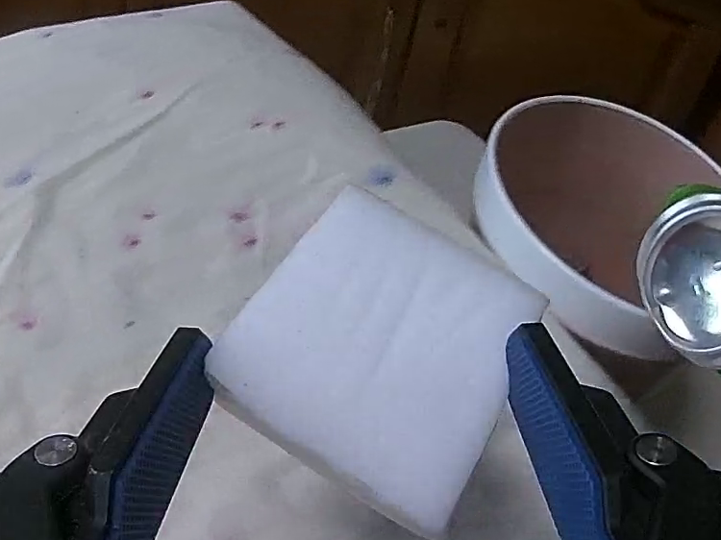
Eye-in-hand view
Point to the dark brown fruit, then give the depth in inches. not in this picture
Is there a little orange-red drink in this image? no
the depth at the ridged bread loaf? no ridged bread loaf visible
Any white bin in view? yes
Quick check: width of the white foam block at 374,355? 2 inches
